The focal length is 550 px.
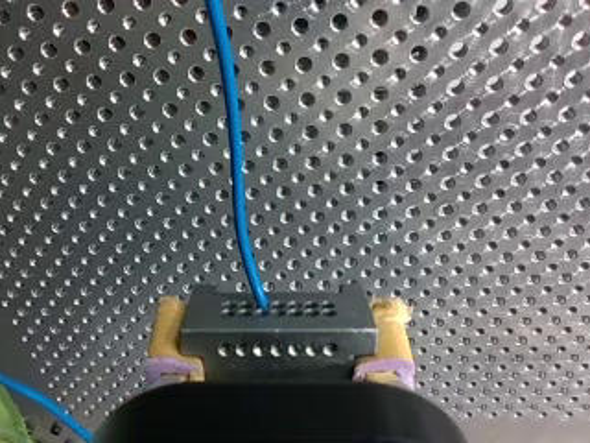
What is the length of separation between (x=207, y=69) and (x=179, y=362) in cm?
23.2

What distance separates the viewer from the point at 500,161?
32.7 cm

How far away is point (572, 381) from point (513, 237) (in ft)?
0.47

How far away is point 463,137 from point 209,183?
156 mm

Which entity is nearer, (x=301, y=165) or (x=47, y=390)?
(x=301, y=165)

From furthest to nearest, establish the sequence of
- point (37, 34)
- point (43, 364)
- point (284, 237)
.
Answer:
1. point (43, 364)
2. point (284, 237)
3. point (37, 34)

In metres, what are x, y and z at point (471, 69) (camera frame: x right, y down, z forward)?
(0.092, -0.079, 0.298)

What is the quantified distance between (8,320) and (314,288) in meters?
0.25

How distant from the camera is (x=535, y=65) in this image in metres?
0.29

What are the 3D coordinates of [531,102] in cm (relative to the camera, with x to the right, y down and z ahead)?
(12.5, -6.3, 30.1)

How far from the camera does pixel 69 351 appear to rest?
448mm

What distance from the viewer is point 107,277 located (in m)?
0.40

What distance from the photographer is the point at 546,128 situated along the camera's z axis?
1.029 ft

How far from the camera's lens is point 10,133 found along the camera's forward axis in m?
0.34

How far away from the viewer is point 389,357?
0.11 metres

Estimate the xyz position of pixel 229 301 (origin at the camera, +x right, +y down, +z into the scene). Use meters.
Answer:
(-0.013, 0.016, 0.113)

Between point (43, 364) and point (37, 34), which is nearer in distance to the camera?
point (37, 34)

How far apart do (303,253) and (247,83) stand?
12.3cm

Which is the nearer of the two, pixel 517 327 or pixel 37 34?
pixel 37 34

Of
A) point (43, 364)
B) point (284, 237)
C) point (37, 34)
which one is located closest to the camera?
point (37, 34)

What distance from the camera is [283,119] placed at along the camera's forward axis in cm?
32.3

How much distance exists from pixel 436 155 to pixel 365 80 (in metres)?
0.06

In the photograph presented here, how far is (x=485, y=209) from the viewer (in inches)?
13.58
